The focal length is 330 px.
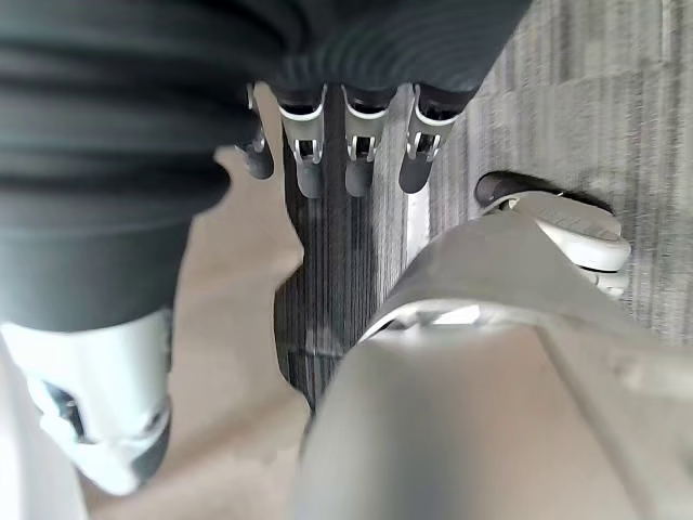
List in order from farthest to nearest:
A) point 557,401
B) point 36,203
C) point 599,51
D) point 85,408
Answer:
point 599,51 > point 557,401 > point 85,408 > point 36,203

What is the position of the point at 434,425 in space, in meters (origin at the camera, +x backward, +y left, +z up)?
(-0.092, -0.027, -0.043)

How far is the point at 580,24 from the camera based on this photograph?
0.46m

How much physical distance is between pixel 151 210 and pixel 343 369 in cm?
9.4

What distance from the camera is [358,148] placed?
0.15 meters

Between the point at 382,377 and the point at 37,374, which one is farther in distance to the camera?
the point at 382,377

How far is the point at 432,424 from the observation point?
93 mm

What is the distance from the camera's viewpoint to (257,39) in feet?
0.16

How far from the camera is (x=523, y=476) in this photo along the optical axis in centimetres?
7.8

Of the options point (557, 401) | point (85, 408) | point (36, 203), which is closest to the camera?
point (36, 203)

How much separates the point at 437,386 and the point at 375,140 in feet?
0.34

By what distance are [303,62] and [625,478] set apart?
0.11 meters

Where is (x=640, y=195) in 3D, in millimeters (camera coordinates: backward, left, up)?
(-460, -429, 110)

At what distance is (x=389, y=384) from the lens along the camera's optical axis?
10.8 centimetres

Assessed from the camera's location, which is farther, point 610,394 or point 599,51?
point 599,51

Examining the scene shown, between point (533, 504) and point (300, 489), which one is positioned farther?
point (300, 489)

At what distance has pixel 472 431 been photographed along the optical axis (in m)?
0.09

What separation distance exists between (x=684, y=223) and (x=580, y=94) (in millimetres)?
231

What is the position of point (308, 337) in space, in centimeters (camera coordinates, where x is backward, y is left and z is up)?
(-73.7, 6.7, -14.6)

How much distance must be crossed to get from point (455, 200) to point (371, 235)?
0.16 metres

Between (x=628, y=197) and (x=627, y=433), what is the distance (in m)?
0.54

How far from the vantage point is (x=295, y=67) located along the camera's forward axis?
63 millimetres

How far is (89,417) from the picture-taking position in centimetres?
6.8
